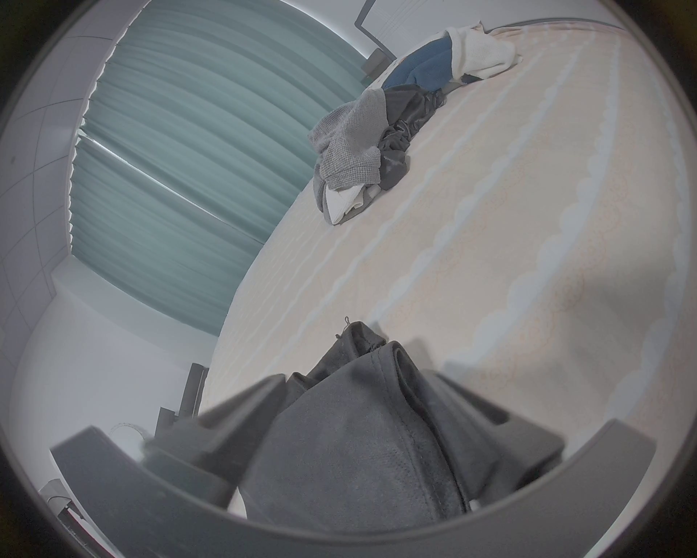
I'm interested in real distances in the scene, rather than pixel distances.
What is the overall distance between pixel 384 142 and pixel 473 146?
128 mm

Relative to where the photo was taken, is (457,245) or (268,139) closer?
(457,245)

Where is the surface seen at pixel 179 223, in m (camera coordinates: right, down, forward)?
(-1.501, -0.497, 1.289)

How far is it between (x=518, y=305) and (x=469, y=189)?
0.356 feet

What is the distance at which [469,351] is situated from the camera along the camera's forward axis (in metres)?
0.090

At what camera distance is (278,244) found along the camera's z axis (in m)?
0.745

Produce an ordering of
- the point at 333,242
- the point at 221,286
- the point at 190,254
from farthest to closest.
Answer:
the point at 221,286, the point at 190,254, the point at 333,242

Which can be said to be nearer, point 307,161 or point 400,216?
point 400,216

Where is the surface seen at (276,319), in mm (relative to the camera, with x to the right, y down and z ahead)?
(-135, 77, 340)

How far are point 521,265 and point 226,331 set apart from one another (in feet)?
3.792

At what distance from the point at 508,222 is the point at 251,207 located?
1.665m

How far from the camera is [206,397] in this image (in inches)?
24.72

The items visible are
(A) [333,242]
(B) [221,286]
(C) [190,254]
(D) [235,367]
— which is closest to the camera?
(A) [333,242]

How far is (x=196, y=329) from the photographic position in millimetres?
2032

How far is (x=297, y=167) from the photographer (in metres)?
1.281

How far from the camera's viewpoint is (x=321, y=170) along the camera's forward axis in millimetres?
246

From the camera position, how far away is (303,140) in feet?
3.810

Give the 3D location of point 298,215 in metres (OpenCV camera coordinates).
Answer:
(-0.193, -0.248, 0.705)

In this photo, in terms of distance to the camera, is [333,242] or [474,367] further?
[333,242]

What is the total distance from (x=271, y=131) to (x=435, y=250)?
1523 mm

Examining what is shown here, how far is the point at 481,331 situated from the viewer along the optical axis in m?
0.090

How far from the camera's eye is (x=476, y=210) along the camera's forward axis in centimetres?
12.3

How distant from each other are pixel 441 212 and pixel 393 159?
12.4 centimetres
